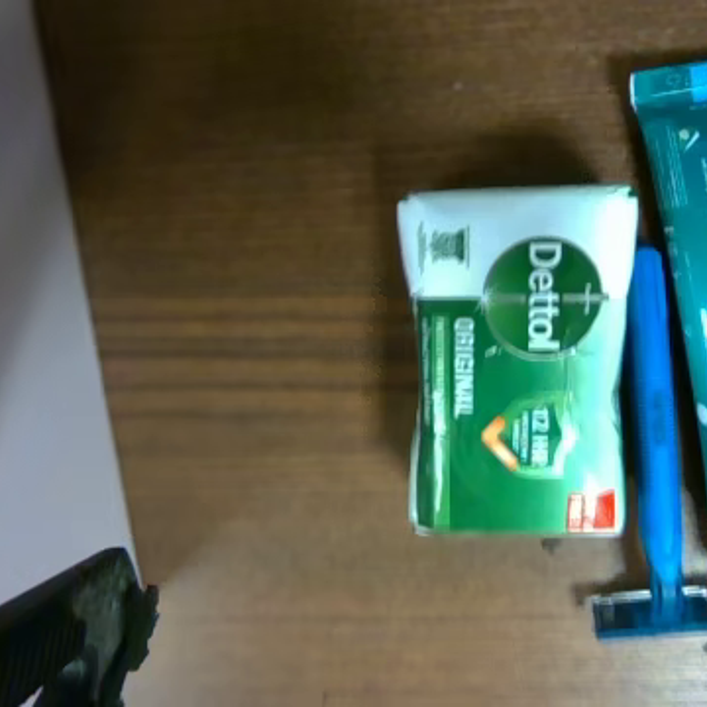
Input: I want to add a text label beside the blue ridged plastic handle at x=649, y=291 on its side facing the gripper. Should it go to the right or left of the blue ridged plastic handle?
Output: left
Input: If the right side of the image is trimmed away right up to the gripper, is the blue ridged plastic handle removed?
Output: yes
